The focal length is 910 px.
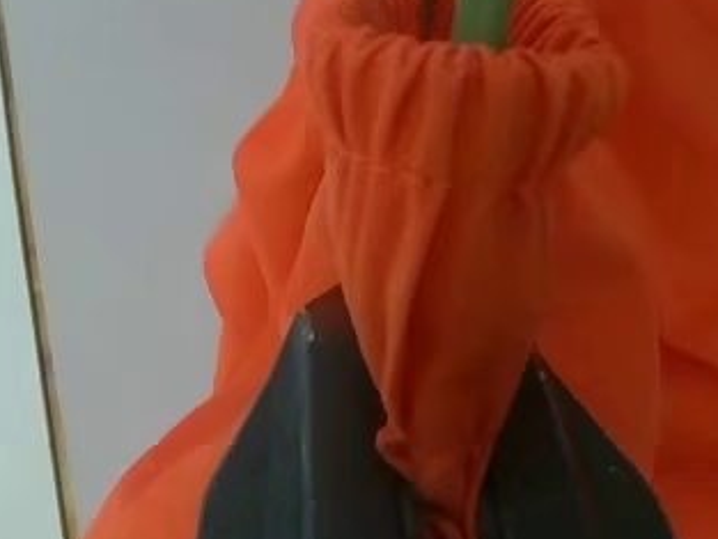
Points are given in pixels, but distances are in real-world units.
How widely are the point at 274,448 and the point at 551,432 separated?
0.066ft

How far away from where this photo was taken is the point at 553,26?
0.071 metres

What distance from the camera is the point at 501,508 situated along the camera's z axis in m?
0.063

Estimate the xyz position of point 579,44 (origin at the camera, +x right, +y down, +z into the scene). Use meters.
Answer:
(0.016, -0.017, 0.068)

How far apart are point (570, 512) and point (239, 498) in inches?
0.90

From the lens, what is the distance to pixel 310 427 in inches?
2.51

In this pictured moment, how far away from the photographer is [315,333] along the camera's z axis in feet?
0.232

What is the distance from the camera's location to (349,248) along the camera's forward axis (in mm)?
64

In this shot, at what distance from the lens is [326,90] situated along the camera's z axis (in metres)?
0.062

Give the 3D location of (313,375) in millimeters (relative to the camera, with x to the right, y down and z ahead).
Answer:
(-3, 8, 67)

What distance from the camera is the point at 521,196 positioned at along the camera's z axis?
61 millimetres

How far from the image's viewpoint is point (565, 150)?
61mm

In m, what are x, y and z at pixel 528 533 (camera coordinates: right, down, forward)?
(0.011, 0.018, 0.062)

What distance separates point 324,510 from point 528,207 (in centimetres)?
2.4

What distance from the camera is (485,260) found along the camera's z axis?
62 mm
